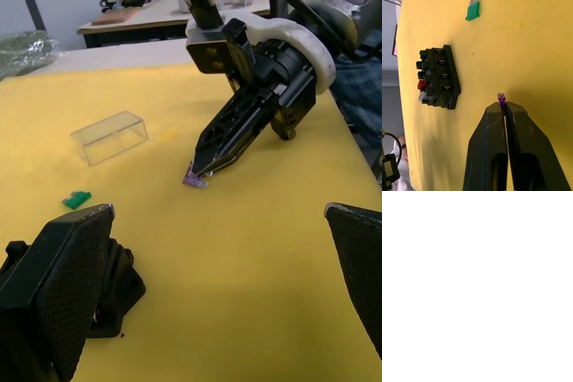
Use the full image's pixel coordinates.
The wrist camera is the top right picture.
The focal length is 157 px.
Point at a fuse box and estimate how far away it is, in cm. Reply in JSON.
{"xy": [438, 78], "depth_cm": 17.5}
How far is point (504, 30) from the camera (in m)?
0.114
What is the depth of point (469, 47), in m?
0.156
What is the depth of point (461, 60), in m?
0.175
